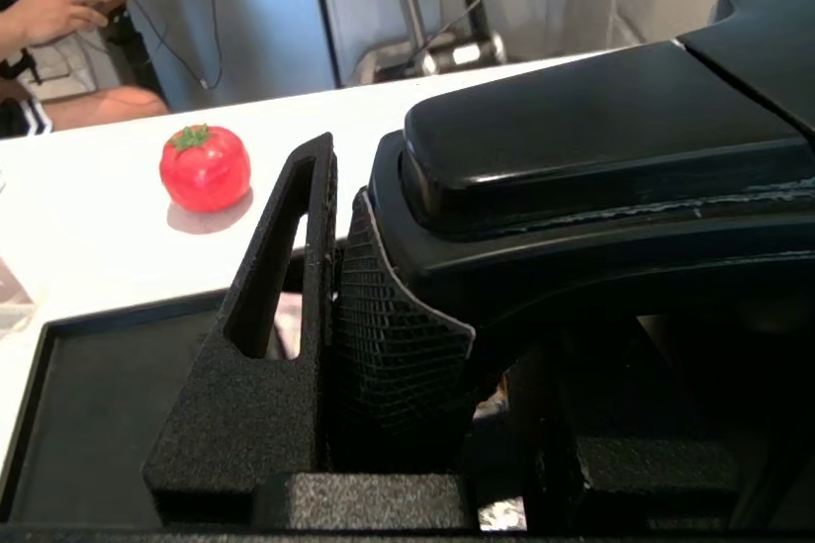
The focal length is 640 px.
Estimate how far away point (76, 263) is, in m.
0.541
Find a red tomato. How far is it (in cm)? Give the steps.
Pixel: (204, 166)
Edges: (159, 168), (250, 168)
Apparent span = 250 - 159 = 91 px
Physical span ~ 7.4 cm
Distance from the camera = focal length * physical span / apparent span = 640 * 7.4 / 91 = 52.0 cm
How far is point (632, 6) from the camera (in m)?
1.515
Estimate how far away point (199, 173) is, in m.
0.523
